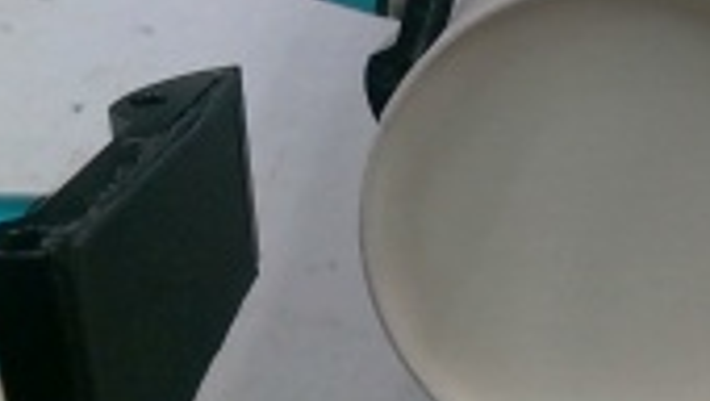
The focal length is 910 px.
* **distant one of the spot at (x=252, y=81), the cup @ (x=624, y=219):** spot at (x=252, y=81)
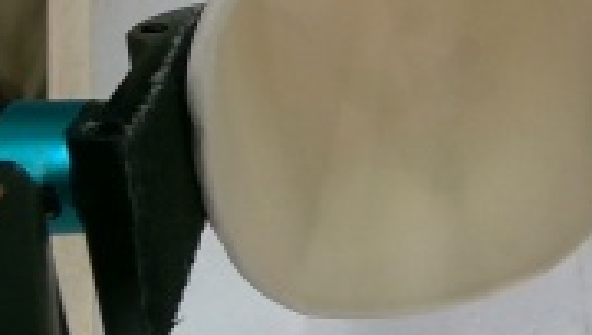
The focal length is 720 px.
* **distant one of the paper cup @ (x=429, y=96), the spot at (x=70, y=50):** spot at (x=70, y=50)
